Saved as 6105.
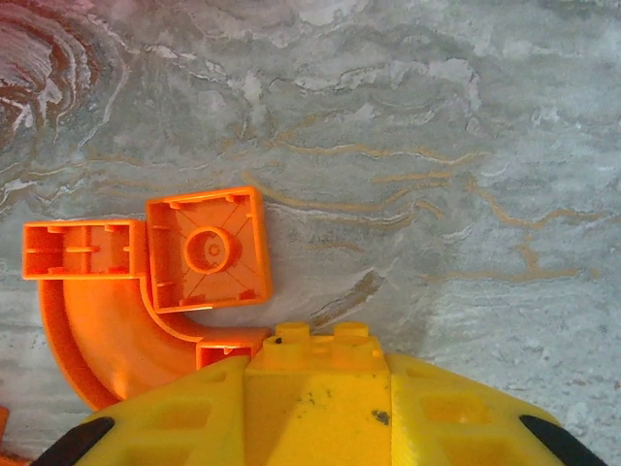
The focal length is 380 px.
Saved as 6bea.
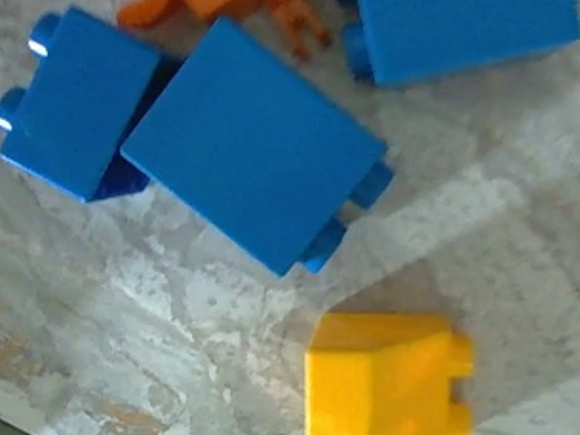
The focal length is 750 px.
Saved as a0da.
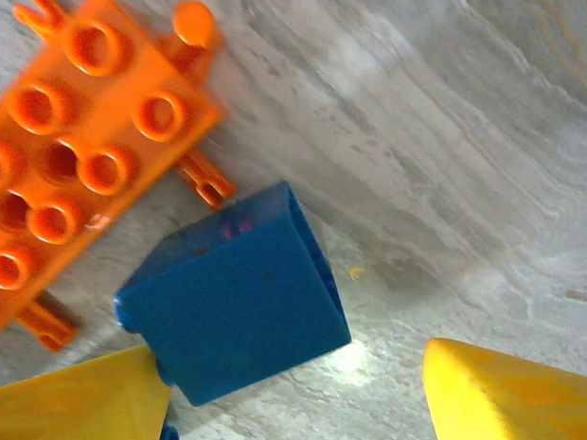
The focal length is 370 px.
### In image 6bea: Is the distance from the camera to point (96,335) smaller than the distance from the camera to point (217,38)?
No.

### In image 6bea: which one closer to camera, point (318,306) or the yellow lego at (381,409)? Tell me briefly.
Going with the yellow lego at (381,409).

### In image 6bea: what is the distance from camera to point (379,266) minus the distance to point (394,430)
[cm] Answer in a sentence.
The gap is 2.6 cm.

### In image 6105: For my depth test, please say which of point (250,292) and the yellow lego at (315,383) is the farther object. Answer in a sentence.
Point (250,292) lies farther out.

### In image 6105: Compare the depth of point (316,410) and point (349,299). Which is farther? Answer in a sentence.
I think point (349,299).

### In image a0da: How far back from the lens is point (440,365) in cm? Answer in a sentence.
I'd say 8.3 cm.

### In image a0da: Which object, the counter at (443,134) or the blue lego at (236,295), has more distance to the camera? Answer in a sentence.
That would be the counter.

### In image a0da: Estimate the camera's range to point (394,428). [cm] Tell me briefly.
Estimated at 12.5 cm.

